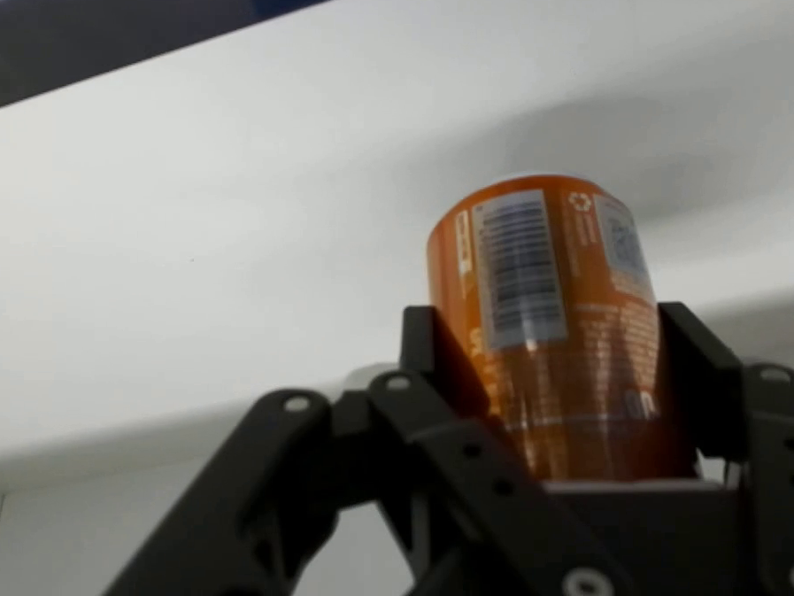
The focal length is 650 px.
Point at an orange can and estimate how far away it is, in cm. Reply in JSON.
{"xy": [557, 339], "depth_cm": 13.2}
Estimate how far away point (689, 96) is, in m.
0.202
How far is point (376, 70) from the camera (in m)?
0.183
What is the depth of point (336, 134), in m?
0.202
